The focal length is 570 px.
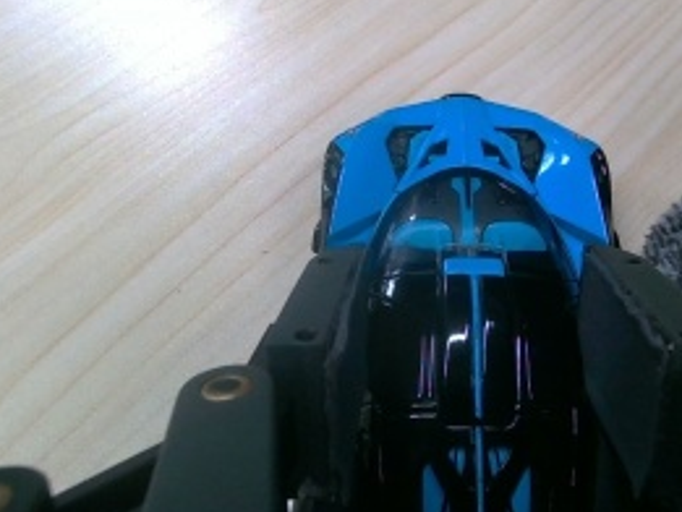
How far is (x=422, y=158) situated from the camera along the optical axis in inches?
4.83

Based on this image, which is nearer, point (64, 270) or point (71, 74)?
point (64, 270)

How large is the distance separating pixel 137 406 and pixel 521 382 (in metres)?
0.092

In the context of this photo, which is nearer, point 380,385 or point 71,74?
point 380,385

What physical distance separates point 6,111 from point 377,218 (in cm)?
13.7

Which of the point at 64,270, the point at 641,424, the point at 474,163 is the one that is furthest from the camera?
the point at 64,270

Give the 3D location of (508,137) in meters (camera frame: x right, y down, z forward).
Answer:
(0.039, -0.027, 0.126)

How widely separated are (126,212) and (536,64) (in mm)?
130

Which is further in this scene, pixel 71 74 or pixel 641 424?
pixel 71 74

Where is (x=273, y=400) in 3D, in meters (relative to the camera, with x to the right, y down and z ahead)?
(-0.008, 0.017, 0.067)

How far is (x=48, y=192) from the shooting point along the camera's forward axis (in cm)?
16.9

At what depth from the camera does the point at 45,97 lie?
0.187m

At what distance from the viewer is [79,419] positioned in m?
0.137

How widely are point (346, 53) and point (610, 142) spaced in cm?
8.8

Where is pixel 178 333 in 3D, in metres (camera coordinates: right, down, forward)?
(-0.039, 0.019, 0.144)

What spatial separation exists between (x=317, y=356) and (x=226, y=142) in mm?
115

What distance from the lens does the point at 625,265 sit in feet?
0.268

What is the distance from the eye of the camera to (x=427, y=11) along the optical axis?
0.624 ft

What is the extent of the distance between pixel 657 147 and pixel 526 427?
0.113 m

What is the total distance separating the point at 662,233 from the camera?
0.430 ft

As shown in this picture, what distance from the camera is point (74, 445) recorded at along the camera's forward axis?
5.28 inches

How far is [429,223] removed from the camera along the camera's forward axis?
0.345ft

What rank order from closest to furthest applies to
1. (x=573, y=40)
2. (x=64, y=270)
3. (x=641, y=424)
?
(x=641, y=424) → (x=64, y=270) → (x=573, y=40)
